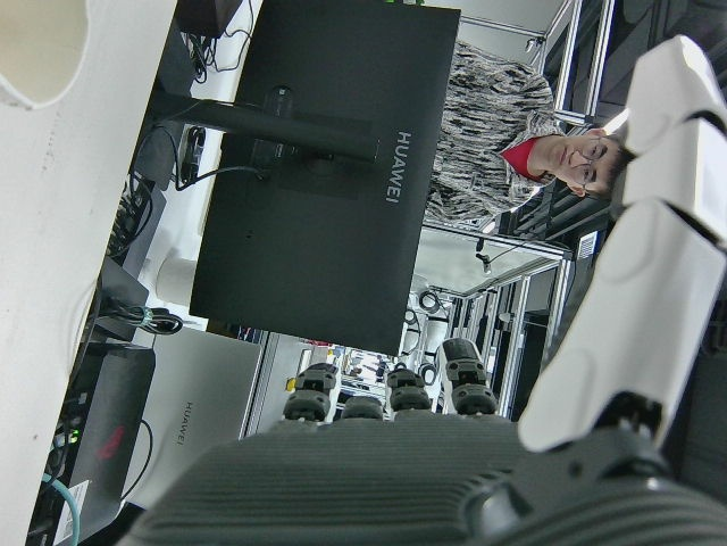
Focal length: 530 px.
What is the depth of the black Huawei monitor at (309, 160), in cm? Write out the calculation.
True span ≈ 31.9 cm
Edge pixels: (222, 144), (429, 183)
Apparent span = √((429 − 222)² + (183 − 144)²) = 211 px
Distance from the camera = focal length × true span / apparent span = 530 × 31.9 / 211 = 80.1 cm
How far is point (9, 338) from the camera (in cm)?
45.1
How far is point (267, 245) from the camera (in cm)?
76.2
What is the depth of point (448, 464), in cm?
11.3
